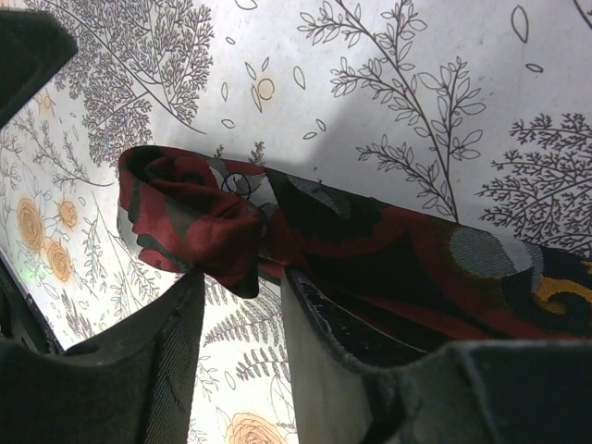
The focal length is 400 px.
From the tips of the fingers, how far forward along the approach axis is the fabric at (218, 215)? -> 0.009 metres.
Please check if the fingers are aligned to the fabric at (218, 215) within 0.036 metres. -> Yes.
